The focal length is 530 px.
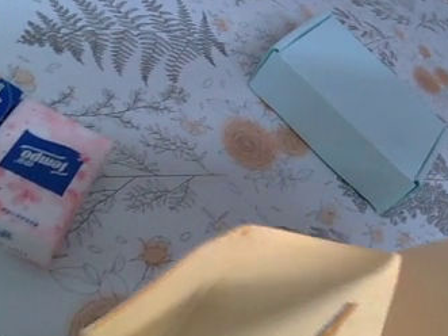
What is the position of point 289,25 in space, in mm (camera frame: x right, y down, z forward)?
(64, -135, 500)

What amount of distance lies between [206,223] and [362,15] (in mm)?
356

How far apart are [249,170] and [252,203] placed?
2.8cm

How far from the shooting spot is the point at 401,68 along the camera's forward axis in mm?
556

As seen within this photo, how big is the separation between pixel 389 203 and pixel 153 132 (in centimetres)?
18.8

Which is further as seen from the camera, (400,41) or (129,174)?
(400,41)

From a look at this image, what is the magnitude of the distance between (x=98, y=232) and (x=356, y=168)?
0.203 m

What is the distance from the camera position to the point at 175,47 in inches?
16.10

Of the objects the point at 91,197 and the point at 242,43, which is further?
the point at 242,43

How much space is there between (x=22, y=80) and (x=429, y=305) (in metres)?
0.278

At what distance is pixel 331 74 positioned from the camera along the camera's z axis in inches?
16.20

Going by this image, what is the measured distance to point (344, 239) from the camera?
38.0cm

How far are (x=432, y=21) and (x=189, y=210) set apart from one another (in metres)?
0.488

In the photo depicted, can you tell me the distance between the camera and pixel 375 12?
1.959 feet

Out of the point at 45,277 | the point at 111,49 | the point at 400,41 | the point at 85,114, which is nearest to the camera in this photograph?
the point at 45,277

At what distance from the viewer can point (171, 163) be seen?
0.347m

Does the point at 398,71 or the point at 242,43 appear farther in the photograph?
the point at 398,71

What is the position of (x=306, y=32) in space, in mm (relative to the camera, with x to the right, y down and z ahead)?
(68, -111, 431)

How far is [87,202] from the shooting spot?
307 millimetres

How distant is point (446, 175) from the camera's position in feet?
1.590

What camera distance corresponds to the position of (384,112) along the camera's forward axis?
0.417 meters

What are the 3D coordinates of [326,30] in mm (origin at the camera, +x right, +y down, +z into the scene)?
(87, -116, 442)

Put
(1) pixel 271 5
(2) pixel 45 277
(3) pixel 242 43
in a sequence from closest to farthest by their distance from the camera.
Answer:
(2) pixel 45 277 < (3) pixel 242 43 < (1) pixel 271 5
